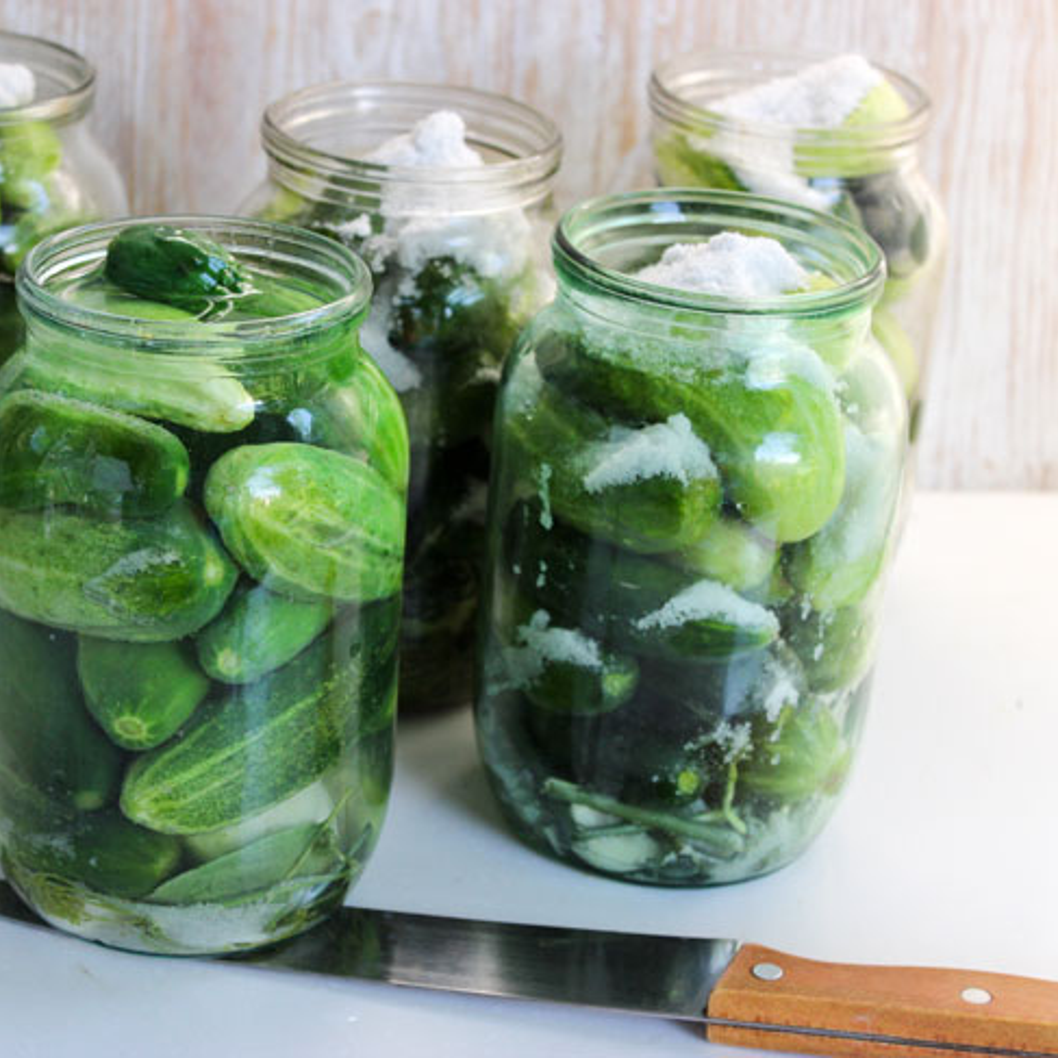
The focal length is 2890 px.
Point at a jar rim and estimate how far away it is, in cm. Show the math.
Pixel: (198, 333)
Edges: (16, 285), (372, 290)
Apparent span = sqrt((372 - 16)**2 + (290 - 285)**2) = 356 px
Actual span ~ 8.7 cm
Depth = focal length * actual span / apparent span = 2890 * 8.7 / 356 = 70.6 cm
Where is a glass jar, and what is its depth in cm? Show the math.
Pixel: (187, 596)
Edges: (174, 948), (200, 218)
Apparent span = sqrt((200 - 174)**2 + (948 - 218)**2) = 730 px
Actual span ~ 17.6 cm
Depth = focal length * actual span / apparent span = 2890 * 17.6 / 730 = 69.7 cm
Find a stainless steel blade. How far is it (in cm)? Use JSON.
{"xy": [465, 959], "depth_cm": 72.2}
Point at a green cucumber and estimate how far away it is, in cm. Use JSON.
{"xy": [103, 570], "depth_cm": 68.2}
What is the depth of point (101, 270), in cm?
72.6
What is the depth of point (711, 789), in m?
0.742
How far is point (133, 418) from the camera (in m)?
0.681
